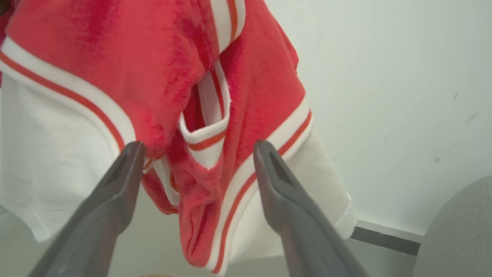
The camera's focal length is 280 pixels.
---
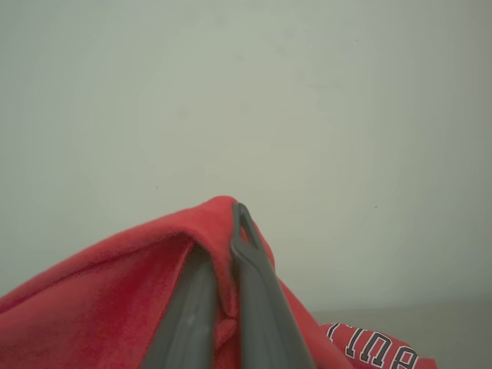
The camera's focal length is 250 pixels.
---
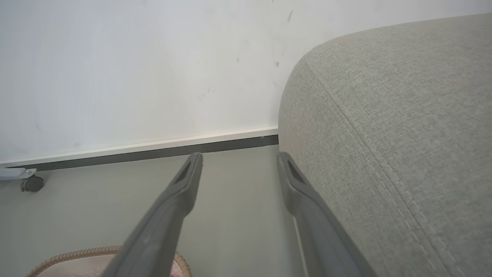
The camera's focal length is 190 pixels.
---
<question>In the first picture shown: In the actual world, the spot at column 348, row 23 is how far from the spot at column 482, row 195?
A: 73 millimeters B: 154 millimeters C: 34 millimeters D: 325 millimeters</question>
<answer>D</answer>
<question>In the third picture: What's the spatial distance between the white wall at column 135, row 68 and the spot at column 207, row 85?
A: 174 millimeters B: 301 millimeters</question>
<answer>A</answer>
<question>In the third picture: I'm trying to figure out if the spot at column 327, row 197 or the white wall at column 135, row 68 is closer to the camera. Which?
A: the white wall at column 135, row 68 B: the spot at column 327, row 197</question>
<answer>B</answer>
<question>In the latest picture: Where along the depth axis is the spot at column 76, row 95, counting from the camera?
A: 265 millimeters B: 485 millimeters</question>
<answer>B</answer>
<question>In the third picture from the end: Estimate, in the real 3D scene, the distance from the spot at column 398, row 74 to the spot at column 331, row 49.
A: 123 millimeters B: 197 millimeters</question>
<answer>A</answer>
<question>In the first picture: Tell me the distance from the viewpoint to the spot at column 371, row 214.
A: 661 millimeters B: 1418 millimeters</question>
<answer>A</answer>
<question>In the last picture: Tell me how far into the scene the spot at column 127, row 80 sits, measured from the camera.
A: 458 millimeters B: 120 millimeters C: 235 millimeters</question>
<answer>A</answer>
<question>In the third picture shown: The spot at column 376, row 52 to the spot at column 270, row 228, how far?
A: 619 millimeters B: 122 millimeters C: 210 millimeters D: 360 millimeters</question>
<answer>D</answer>
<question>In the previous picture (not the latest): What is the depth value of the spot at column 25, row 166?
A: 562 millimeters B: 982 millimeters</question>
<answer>A</answer>
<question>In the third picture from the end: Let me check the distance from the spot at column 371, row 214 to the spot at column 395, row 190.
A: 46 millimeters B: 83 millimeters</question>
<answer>B</answer>
